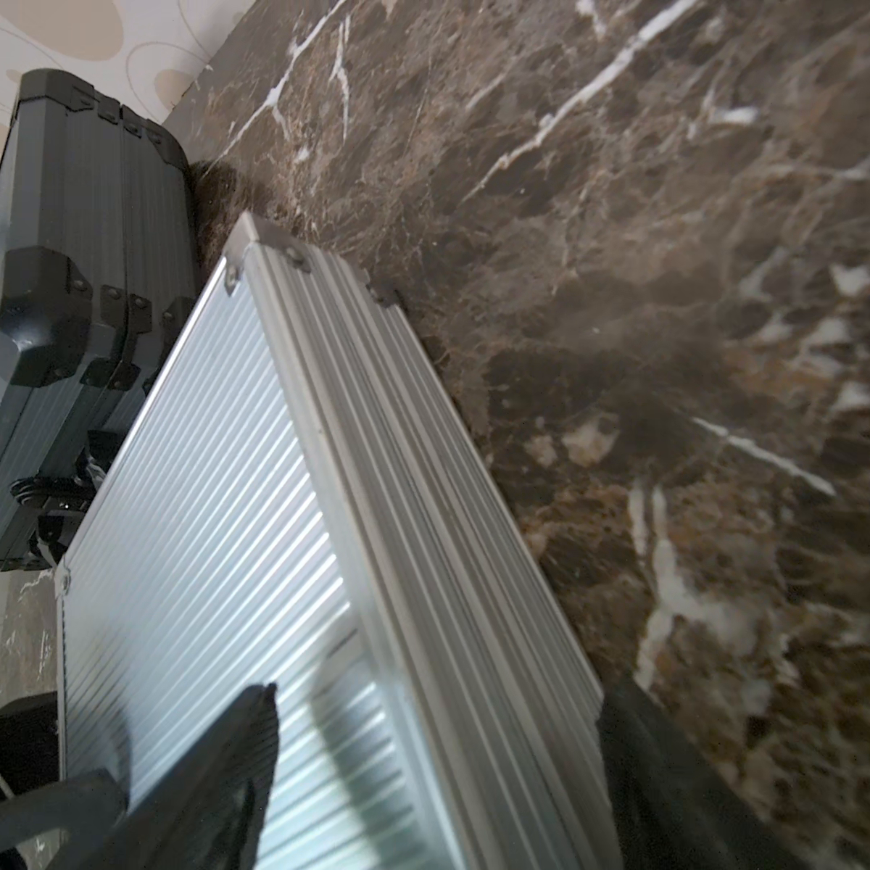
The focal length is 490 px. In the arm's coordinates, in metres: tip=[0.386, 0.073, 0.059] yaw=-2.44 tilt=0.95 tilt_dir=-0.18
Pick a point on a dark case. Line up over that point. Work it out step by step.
Dark case: pixel (84, 282)
Where the gripper would land: (438, 709)
Error right in the image ≈ -0.227 m
Error up in the image ≈ 0.155 m
Image right, in the arm's axes = (cos(yaw), sin(yaw)) = (cos(-2.44), sin(-2.44)) = (-0.764, -0.645)
Image up, in the arm's axes = (-sin(yaw), cos(yaw)) = (0.645, -0.764)
Move = error right × image right + error up × image up = -0.227 × (-0.764, -0.645) + 0.155 × (0.645, -0.764) = (0.273, 0.028) m
Goal = tip + move = (0.386, 0.073) + (0.273, 0.028) = (0.659, 0.101) m
Distance to move = √(0.273² + 0.028²) = 0.274 m
Lined up already (within 0.02 m)? 0.274 ≥ 0.02, so no
